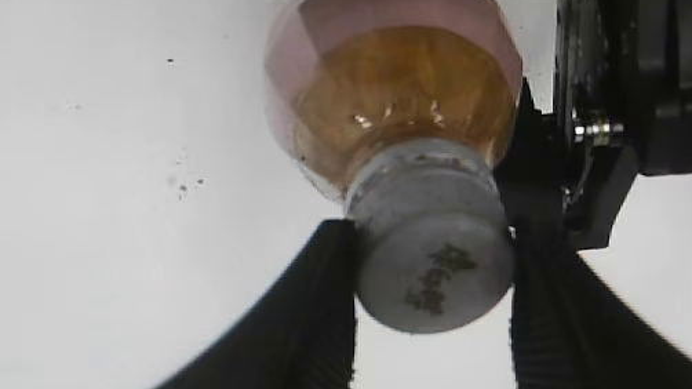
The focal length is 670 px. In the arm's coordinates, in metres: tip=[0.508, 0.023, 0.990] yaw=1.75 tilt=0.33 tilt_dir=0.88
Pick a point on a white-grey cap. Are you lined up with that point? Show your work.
White-grey cap: pixel (423, 206)
Going straight down, the gripper lands at: (437, 275)
Offset right in the image ≈ -0.002 m
Offset up in the image ≈ 0.017 m
Image right, in the arm's axes = (cos(yaw), sin(yaw)) = (cos(1.75), sin(1.75)) = (-0.178, 0.984)
Image up, in the arm's axes = (-sin(yaw), cos(yaw)) = (-0.984, -0.178)
Move = offset right × image right + offset up × image up = -0.002 × (-0.178, 0.984) + 0.017 × (-0.984, -0.178) = (-0.016, -0.005) m
Target = tip + move = (0.508, 0.023) + (-0.016, -0.005) = (0.492, 0.018) m
Length of the move = √((-0.016)² + (-0.005)²) = 0.017 m
Lined up (within 0.02 m)? 0.017 < 0.02, so yes
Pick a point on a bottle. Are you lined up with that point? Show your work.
Bottle: pixel (393, 75)
Going straight down, the gripper lands at: (437, 275)
Offset right in the image ≈ 0.000 m
Offset up in the image ≈ 0.017 m
Image right, in the arm's axes = (cos(yaw), sin(yaw)) = (cos(1.75), sin(1.75)) = (-0.178, 0.984)
Image up, in the arm's axes = (-sin(yaw), cos(yaw)) = (-0.984, -0.178)
Move = offset right × image right + offset up × image up = 0.000 × (-0.178, 0.984) + 0.017 × (-0.984, -0.178) = (-0.017, -0.003) m
Target = tip + move = (0.508, 0.023) + (-0.017, -0.003) = (0.491, 0.020) m
Length of the move = √((-0.017)² + (-0.003)²) = 0.017 m
Lined up (within 0.02 m)? 0.017 < 0.02, so yes
